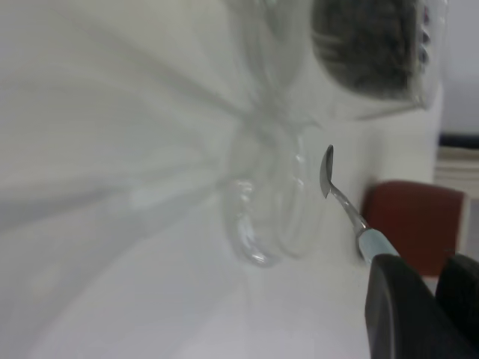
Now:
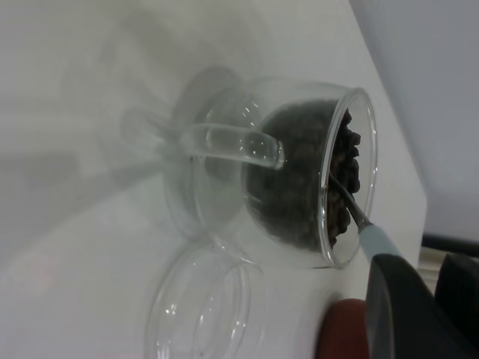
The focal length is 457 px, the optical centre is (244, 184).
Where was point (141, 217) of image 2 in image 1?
[213, 71]
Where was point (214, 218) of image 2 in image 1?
[275, 82]
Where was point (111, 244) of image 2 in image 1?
[191, 98]
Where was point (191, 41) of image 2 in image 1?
out of view
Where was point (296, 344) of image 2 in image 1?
[346, 223]
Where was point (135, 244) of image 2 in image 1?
[211, 101]
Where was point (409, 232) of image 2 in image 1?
[429, 122]
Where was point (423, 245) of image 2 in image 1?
hidden
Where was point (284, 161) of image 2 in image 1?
out of view
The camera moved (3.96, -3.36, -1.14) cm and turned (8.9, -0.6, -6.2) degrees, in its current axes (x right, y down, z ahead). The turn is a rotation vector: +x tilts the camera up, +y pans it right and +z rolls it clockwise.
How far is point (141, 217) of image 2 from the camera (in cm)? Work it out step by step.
Same point in image 1: (213, 71)
Lens distortion: small
With the camera's turn undone = (213, 71) rotated by (-8.9, 0.6, 6.2) degrees = (227, 142)
Shift in x = 227 − 141 = 86 px
Pixels from centre = 227 − 244 = -17 px
Depth = (focal length × move right − pixels from centre × move ahead) / shift = (457 × 3.96 − (-17) × (-1.14)) / 86 = (1809.72 − 19.38) / 86 = 1790.34 / 86 = 20.8 cm
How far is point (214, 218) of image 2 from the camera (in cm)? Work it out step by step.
Same point in image 1: (275, 82)
Lens distortion: small
With the camera's turn undone = (275, 82) rotated by (-8.9, 0.6, 6.2) degrees = (286, 158)
Shift in x = 286 − 214 = 72 px
Pixels from centre = 286 − 244 = 42 px
Depth = (focal length × move right − pixels from centre × move ahead) / shift = (457 × 3.96 − 42 × (-1.14)) / 72 = (1809.72 − (-47.88)) / 72 = 1857.6 / 72 = 25.8 cm
